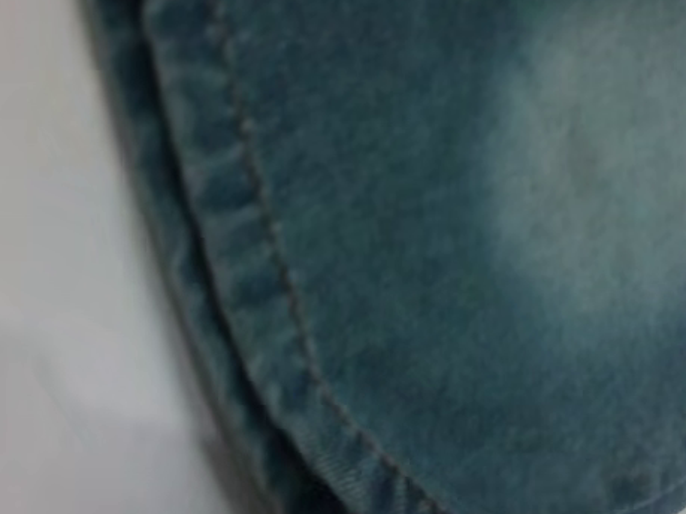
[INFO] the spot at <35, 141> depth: 145 mm
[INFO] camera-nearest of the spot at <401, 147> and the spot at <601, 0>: the spot at <401, 147>
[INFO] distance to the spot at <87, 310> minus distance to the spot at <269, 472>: -24 mm
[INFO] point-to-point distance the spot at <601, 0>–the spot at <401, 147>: 97 mm
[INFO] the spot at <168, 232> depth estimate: 161 mm
